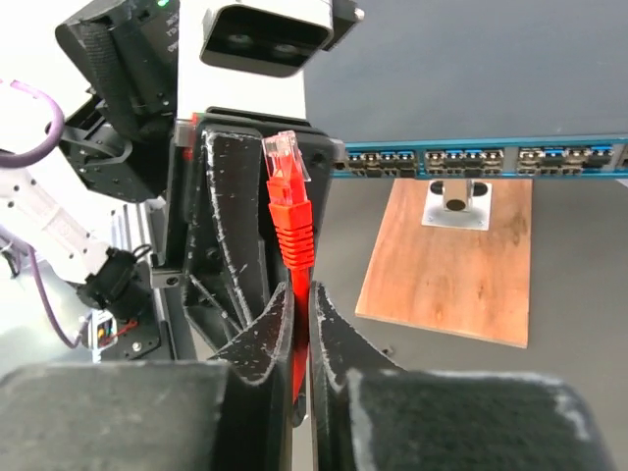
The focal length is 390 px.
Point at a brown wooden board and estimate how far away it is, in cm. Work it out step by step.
Location: (458, 282)
Endpoints: (371, 258), (529, 264)
Apparent size = sqrt((529 - 371)^2 + (264 - 258)^2) = 158 px
Physical size ≈ 22.2 cm
Distance = focal length * physical size / apparent size = 390 * 22.2 / 158 = 54.8 cm
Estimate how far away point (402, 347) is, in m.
0.51
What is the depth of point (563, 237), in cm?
55.3
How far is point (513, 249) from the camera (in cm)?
55.1
